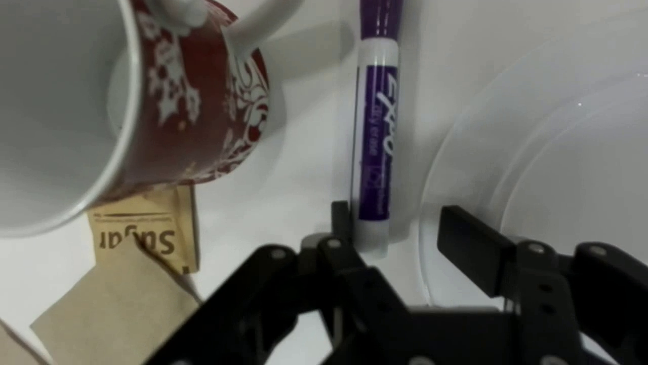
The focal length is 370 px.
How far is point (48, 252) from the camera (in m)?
0.219
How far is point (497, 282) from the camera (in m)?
0.097
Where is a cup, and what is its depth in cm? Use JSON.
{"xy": [133, 75], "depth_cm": 8.5}
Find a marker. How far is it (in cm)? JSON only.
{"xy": [376, 89], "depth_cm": 14.8}
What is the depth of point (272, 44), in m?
0.173
